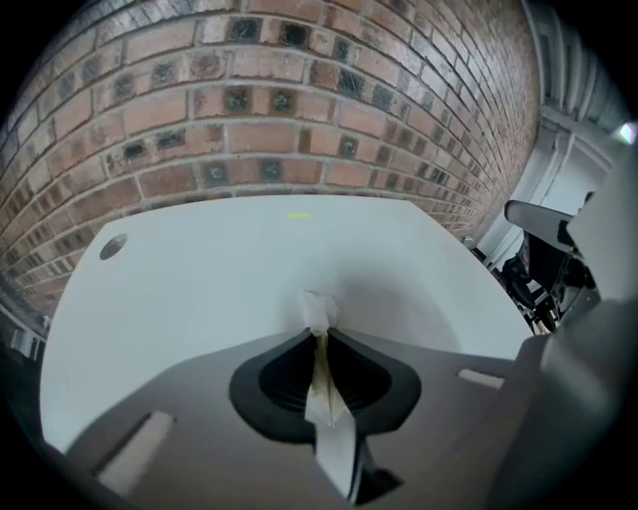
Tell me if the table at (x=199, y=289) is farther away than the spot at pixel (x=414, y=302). no
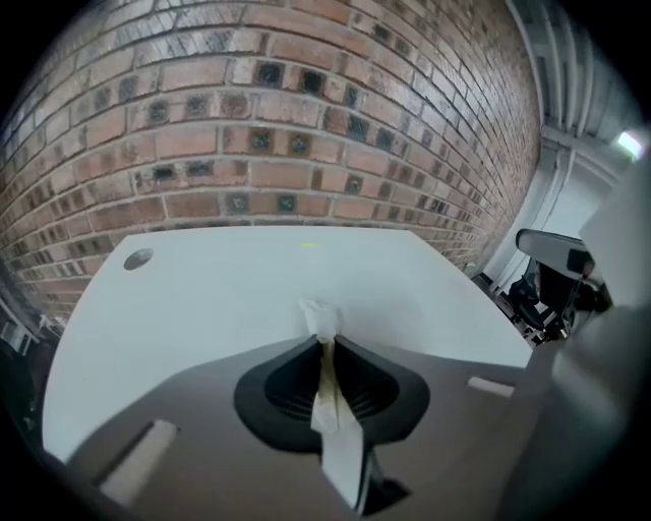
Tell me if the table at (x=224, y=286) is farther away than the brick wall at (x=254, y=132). no
